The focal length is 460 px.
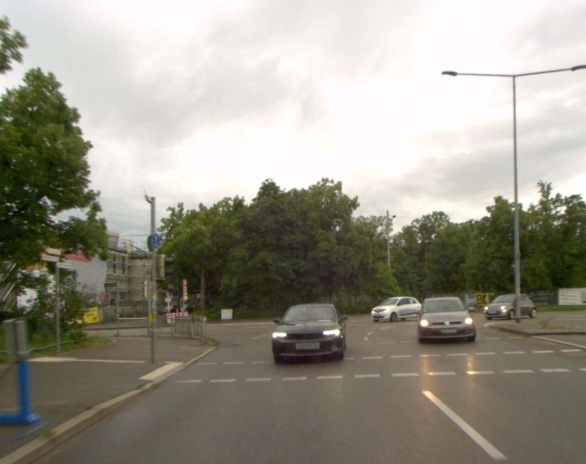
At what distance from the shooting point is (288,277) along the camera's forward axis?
51.0 m

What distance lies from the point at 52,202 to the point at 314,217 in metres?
31.8

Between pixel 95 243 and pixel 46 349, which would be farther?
pixel 95 243

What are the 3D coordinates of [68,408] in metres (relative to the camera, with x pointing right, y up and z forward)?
(-3.31, -2.62, 6.72)

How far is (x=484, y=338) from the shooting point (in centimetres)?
1544

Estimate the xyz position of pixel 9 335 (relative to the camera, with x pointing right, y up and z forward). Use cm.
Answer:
(-320, -119, 532)

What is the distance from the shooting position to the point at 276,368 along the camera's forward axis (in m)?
10.8

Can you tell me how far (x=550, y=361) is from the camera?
9.79m

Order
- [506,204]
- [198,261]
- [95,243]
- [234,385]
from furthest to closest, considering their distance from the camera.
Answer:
[198,261] → [506,204] → [95,243] → [234,385]

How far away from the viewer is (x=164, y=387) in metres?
8.91

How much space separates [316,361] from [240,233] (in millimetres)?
43008

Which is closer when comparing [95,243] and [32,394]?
[32,394]

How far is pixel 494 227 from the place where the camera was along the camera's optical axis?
49.1 metres

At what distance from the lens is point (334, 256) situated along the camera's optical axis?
45.0 meters

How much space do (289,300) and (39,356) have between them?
38711 millimetres

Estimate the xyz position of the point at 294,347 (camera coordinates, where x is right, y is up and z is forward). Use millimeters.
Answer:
(39, -2706, 10459)

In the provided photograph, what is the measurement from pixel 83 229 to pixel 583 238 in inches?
1728

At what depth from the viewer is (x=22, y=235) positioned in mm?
16683

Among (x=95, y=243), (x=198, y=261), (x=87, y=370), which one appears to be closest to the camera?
(x=87, y=370)

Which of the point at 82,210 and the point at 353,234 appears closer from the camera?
the point at 82,210

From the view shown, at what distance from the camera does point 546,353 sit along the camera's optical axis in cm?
1086

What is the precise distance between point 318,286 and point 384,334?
92.6 feet

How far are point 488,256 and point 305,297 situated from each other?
68.7 ft
